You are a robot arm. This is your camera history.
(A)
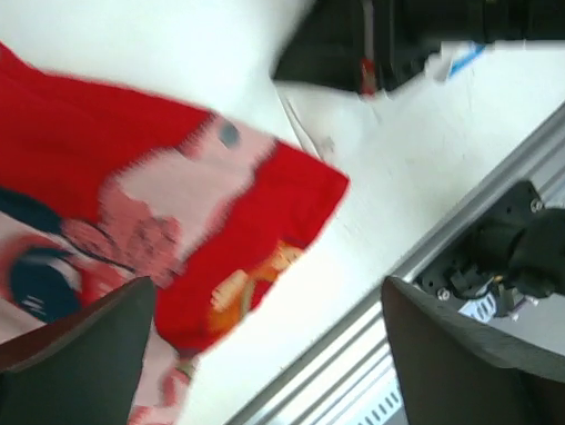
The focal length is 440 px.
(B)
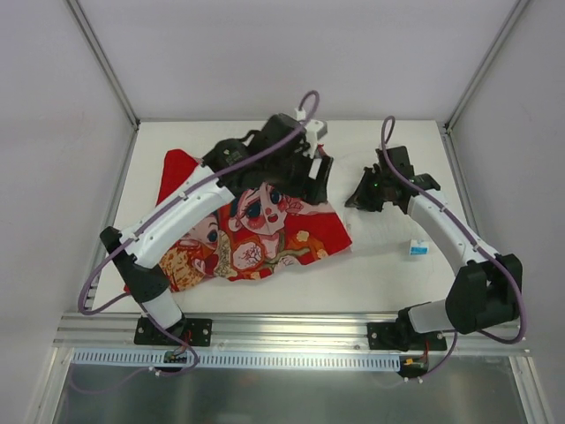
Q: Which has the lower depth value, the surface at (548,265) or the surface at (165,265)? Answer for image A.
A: It looks like the surface at (165,265) is nearer.
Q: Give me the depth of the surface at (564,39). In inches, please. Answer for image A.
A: I'd say 7.3 inches.
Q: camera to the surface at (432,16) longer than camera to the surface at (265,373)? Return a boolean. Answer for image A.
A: False
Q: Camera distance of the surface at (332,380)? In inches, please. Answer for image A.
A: Depth: 19.3 inches.
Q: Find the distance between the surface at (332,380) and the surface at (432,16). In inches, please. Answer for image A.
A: Approximately 15.8 inches.
